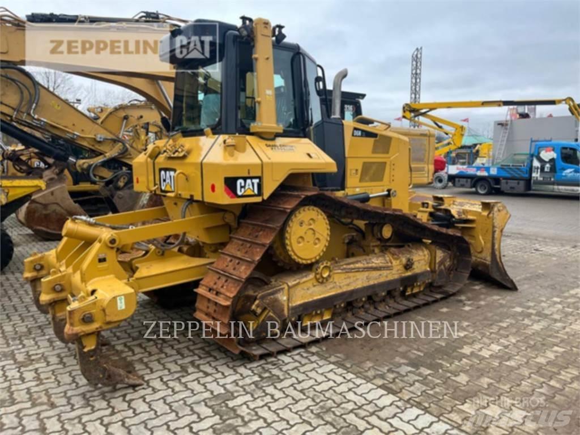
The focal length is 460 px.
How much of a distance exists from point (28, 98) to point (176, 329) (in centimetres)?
576

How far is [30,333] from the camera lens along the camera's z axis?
4605mm

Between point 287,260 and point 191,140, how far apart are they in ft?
4.85

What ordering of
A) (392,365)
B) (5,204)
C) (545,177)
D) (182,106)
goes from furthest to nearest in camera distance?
(545,177) → (5,204) → (182,106) → (392,365)

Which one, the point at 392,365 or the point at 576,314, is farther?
the point at 576,314

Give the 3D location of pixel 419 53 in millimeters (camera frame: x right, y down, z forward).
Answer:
(13340, -16901, 47688)

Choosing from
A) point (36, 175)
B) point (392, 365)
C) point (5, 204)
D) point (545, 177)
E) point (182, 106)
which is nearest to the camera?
point (392, 365)

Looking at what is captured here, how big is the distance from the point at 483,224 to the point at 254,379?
3.97 m

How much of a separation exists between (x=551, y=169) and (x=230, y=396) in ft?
61.7

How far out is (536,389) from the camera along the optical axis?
3.52 m

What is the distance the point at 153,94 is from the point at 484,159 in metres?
21.4

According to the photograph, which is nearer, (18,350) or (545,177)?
(18,350)

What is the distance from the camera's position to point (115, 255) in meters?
3.81

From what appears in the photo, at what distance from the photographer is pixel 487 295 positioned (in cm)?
584

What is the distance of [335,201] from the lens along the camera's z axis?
4.46 meters

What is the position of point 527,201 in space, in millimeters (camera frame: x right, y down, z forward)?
(8998, -591, 17562)

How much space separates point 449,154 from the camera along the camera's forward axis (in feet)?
80.1

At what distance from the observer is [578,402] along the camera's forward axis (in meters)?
3.34

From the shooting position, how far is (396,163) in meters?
5.82

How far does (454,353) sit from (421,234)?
1718 mm

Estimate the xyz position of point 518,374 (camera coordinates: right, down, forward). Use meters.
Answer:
(1.86, 1.28, 3.76)

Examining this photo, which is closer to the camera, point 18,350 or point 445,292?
point 18,350

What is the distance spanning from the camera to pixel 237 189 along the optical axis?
388 cm
